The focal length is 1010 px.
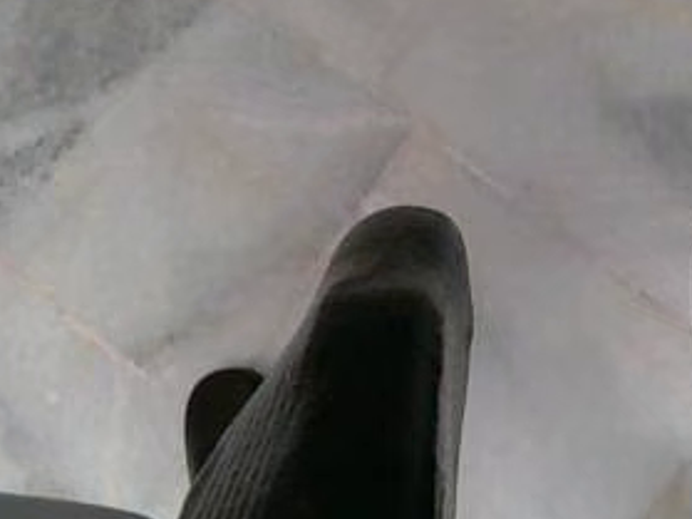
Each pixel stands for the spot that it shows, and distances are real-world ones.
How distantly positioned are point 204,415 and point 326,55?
260 mm

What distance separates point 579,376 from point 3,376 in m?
0.405

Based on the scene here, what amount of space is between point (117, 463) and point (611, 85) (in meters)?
0.425

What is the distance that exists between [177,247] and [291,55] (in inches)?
6.18

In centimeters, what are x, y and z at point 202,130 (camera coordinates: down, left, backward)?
(-9.2, 10.1, -72.2)

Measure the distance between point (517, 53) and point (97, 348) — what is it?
0.358 metres

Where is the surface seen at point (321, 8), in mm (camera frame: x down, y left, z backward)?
(-179, 17, -708)

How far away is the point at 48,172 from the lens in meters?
0.750

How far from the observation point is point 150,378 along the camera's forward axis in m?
0.716

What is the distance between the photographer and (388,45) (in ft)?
2.276

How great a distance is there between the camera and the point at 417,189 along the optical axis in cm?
68.0

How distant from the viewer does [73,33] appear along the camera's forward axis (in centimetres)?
75.5

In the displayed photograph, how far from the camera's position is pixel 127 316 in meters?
0.724

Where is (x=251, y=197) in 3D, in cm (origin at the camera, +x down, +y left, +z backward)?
(-4.4, 6.5, -70.9)

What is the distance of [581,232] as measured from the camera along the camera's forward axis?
0.651m

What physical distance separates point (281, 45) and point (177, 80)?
81 millimetres

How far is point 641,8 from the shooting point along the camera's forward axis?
25.70 inches

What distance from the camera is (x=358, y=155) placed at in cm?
69.3
